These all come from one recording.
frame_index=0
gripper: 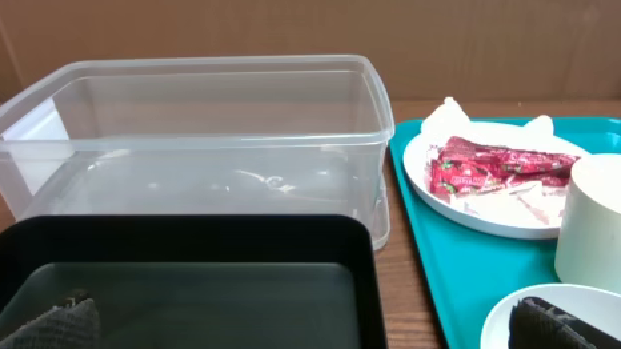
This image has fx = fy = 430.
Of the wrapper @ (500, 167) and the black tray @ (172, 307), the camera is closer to the black tray.
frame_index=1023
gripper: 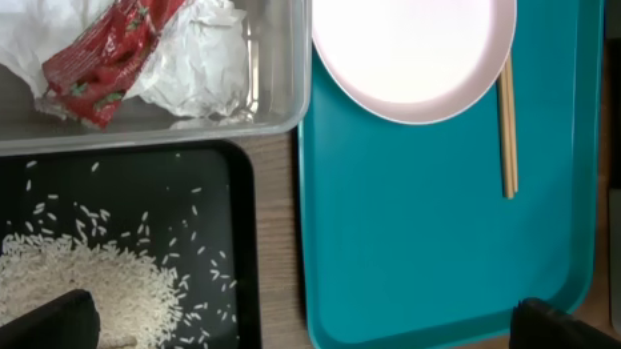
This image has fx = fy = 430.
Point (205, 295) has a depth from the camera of 329 millimetres.
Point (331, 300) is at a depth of 364 millimetres.
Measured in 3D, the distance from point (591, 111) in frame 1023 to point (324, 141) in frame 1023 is 274 millimetres.
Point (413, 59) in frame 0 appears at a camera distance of 583 millimetres.
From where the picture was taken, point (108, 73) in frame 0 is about 443 millimetres away.
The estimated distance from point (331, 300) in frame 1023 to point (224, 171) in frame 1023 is 141 millimetres.
